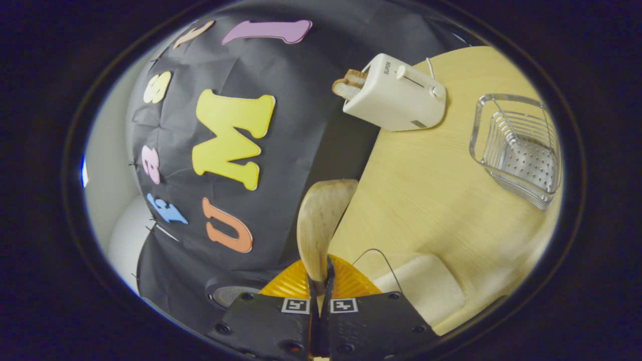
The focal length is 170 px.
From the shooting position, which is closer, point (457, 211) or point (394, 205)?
point (457, 211)

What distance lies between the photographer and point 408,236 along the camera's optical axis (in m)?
0.281

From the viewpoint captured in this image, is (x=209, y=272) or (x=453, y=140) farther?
(x=209, y=272)

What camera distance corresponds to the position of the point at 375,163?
1.638 ft

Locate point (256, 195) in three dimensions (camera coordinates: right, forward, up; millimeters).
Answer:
(-229, 586, -1)

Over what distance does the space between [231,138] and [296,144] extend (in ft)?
0.726

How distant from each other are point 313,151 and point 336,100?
0.194 metres

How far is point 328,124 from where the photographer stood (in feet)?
1.480

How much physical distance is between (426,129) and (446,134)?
70 mm

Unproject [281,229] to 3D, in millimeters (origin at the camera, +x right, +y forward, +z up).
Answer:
(-154, 665, -163)

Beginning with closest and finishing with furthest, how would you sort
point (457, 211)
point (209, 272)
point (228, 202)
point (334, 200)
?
point (334, 200) → point (457, 211) → point (228, 202) → point (209, 272)

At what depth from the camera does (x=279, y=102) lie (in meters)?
0.400

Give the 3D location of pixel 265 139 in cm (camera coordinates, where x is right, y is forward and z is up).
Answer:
(-16.3, 47.0, 19.7)

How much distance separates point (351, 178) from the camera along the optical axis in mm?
568

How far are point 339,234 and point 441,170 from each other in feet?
1.549

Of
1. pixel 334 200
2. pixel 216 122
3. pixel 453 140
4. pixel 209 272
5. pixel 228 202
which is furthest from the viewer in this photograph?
pixel 209 272

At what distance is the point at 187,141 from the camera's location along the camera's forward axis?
458mm

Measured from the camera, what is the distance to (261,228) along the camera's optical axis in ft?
2.184

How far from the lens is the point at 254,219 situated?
64.1cm

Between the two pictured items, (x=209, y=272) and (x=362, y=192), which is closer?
(x=362, y=192)

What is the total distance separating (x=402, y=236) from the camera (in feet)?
0.988

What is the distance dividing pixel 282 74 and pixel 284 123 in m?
0.179

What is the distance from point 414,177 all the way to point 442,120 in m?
0.162
